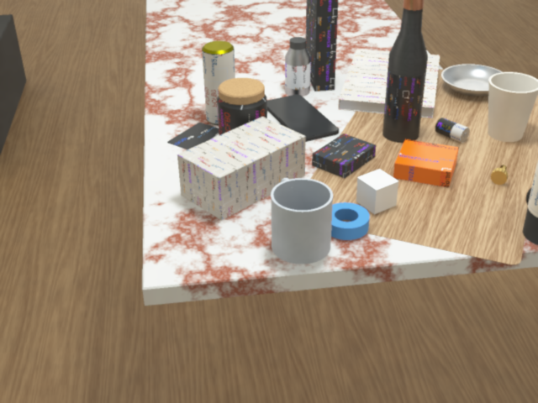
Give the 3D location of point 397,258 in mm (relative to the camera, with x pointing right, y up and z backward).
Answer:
(163, -72, -920)

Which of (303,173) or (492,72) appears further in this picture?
(492,72)

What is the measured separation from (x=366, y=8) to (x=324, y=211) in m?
0.983

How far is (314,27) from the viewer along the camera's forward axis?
1284 millimetres

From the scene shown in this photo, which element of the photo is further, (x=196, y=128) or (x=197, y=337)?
(x=197, y=337)

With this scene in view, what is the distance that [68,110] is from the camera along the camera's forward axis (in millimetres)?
2964

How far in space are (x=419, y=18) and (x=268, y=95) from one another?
1.139 feet

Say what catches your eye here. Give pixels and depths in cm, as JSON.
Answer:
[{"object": "block", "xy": [377, 191], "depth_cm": 98.2}, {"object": "phone", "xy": [301, 117], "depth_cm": 123.4}]

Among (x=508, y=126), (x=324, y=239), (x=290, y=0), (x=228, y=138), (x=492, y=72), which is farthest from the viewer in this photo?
(x=290, y=0)

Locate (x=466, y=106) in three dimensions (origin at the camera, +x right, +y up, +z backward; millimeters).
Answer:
(349, 169, -1281)

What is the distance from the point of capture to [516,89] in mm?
1180

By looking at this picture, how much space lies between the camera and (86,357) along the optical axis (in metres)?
1.799

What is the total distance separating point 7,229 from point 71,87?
41.88 inches

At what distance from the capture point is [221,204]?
980 mm

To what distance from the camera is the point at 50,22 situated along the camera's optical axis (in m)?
3.859

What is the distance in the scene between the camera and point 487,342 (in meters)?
1.826

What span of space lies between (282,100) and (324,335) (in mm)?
777

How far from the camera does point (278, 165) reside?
103.4cm
